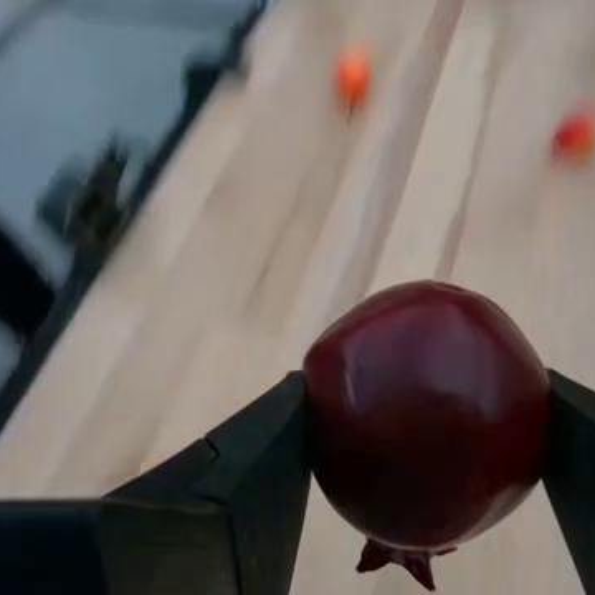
What's the range from the camera to the dark red round fruit? Use cm. Round it. Just the number. 8
Is the breadth of the dark red round fruit smaller than 3 cm? no
